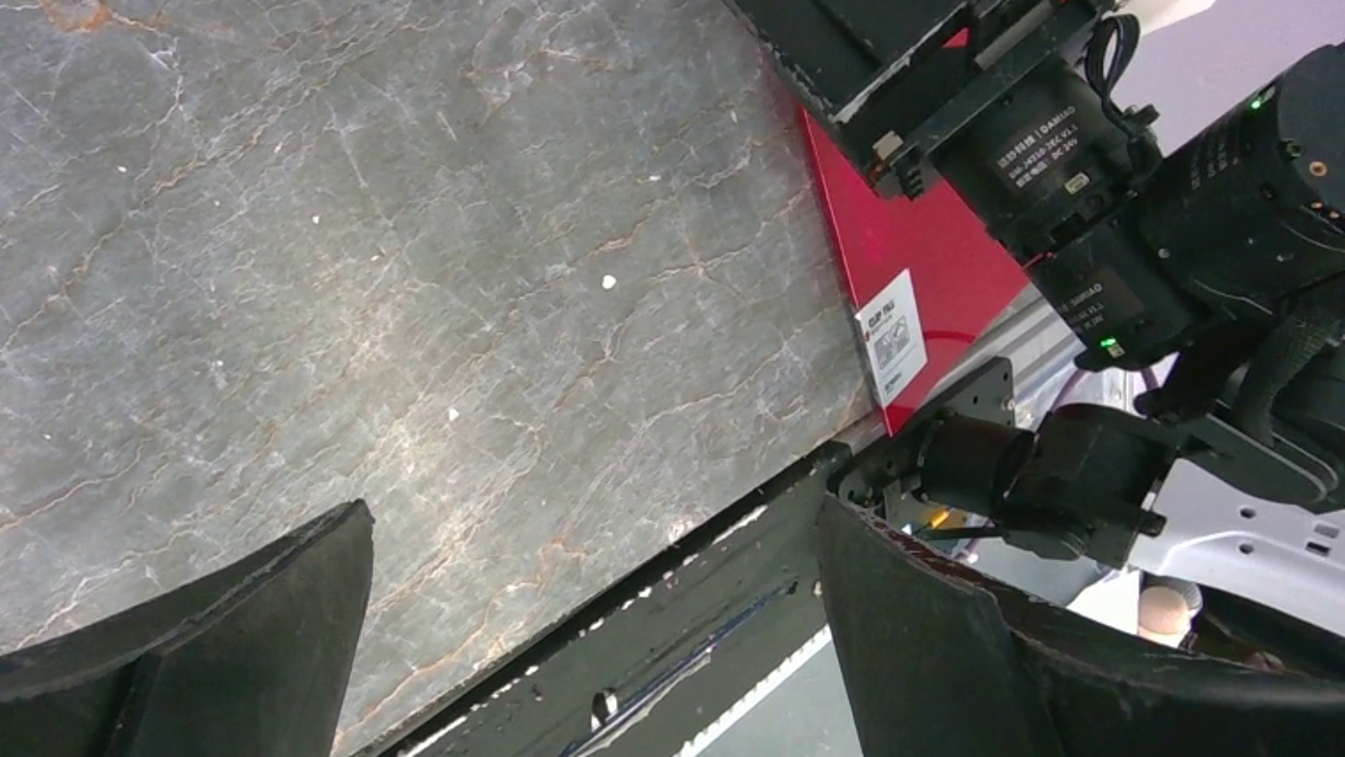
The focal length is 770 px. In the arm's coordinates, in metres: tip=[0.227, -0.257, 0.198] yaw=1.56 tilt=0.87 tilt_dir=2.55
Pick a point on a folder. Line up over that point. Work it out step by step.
Folder: pixel (923, 256)
Where the gripper would land: (334, 392)
Gap right in the image ≈ 0.371 m
Gap up in the image ≈ 0.057 m
Image right, in the arm's axes = (cos(yaw), sin(yaw)) = (cos(1.56), sin(1.56)) = (0.011, 1.000)
Image up, in the arm's axes = (-sin(yaw), cos(yaw)) = (-1.000, 0.011)
Move = gap right × image right + gap up × image up = 0.371 × (0.011, 1.000) + 0.057 × (-1.000, 0.011) = (-0.053, 0.372) m
Goal = tip + move = (0.227, -0.257) + (-0.053, 0.372) = (0.174, 0.115) m
Length of the move = √((-0.053)² + 0.372²) = 0.376 m
Lined up before moving (within 0.02 m)? 0.376 ≥ 0.02, so no
